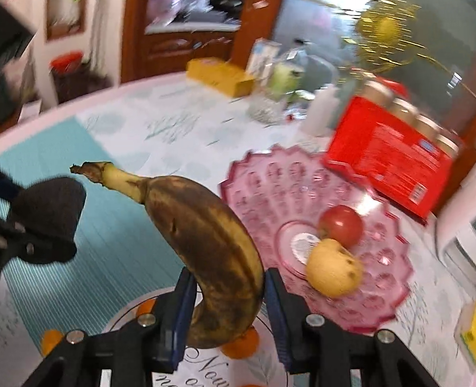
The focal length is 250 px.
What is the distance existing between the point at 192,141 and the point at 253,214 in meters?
0.195

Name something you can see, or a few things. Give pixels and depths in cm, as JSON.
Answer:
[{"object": "apple", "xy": [341, 225], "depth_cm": 28.8}, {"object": "pink dish", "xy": [380, 295], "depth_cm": 24.1}, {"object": "browned banana", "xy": [207, 251], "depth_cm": 9.5}]

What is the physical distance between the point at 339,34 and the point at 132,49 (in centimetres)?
104.6

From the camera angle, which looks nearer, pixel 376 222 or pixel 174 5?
pixel 376 222

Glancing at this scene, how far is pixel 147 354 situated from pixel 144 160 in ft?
1.121

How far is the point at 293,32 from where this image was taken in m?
0.584

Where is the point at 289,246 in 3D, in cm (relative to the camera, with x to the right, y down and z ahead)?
(7.0, 7.0, 31.6)

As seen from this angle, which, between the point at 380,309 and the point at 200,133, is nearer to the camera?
the point at 380,309

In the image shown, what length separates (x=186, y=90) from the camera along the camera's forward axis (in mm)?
567

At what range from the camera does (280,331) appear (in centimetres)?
7.9

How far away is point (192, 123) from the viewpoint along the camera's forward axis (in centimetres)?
46.6

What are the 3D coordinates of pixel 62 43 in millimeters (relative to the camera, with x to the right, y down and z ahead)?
(-1064, -956, 998)

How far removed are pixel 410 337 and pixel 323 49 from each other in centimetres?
69.5

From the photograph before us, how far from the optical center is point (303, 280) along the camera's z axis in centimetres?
28.3

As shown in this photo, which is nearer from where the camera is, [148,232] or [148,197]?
[148,197]

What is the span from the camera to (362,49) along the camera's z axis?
0.490 m

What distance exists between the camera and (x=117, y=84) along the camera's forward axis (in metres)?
1.234

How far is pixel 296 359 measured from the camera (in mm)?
62
